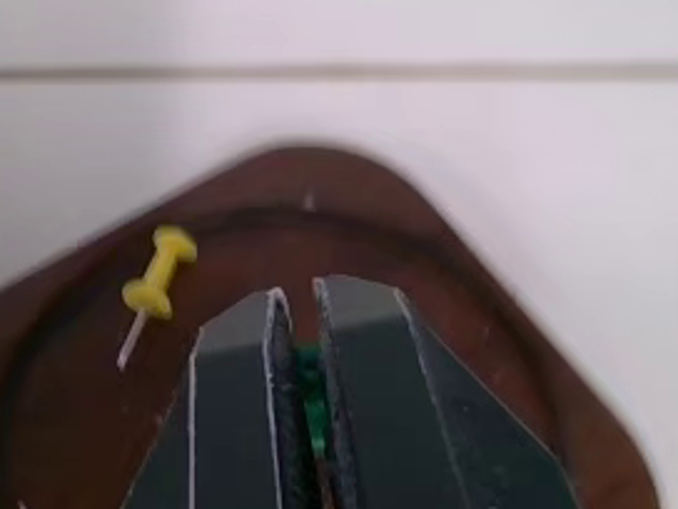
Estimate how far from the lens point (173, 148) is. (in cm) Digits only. 17.6
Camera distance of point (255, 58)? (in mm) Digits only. 189
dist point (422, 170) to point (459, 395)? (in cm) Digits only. 11.0
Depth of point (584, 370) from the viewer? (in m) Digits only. 0.166
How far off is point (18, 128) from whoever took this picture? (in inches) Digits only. 6.7
